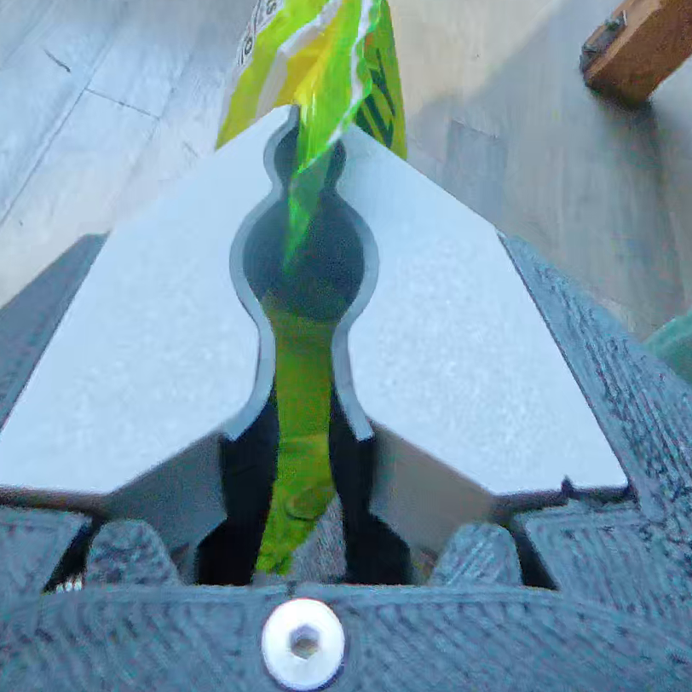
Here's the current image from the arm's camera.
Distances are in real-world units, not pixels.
**Length of the straight line joining the point at <164, 261> and the point at <352, 26>?**
About 5.1 cm.

**Is it the point at <360, 468> or the point at <302, 109> that's farther from the camera?**
The point at <302, 109>.

**Figure out whether the point at <88, 276> or the point at <280, 101> is nearer the camera.**
The point at <88, 276>.

